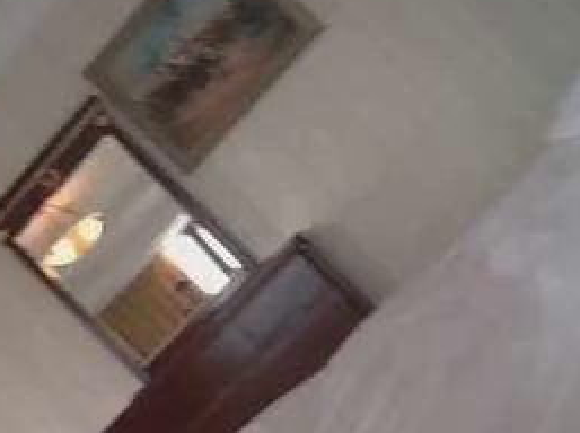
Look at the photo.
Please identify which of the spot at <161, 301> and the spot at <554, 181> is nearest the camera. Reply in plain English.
The spot at <554, 181>, I think.

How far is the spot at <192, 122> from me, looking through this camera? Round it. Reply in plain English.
I'd estimate 3.7m.

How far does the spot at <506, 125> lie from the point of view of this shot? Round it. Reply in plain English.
It's about 3.6m away.

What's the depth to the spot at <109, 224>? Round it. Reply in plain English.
I'd say 3.7m.

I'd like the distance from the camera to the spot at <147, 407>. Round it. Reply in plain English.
3.2m.

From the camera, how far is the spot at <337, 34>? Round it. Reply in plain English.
Approximately 3.7m.

